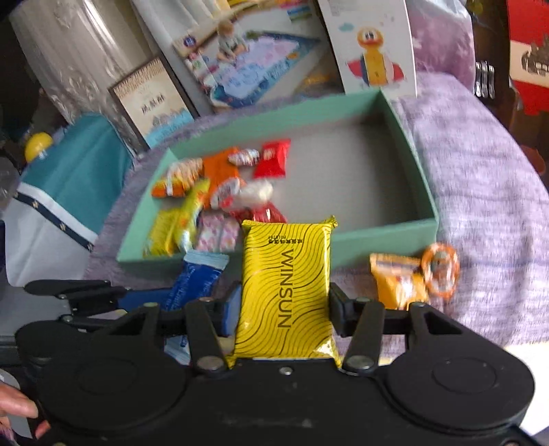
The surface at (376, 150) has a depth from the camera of 31.5 centimeters.
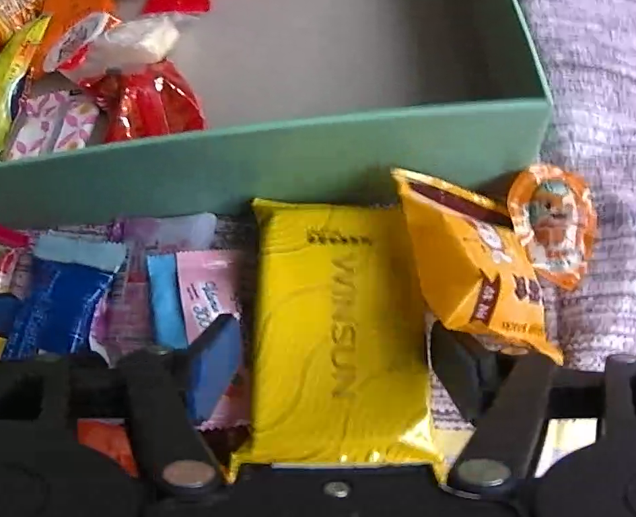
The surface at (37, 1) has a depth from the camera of 29.5 centimeters.
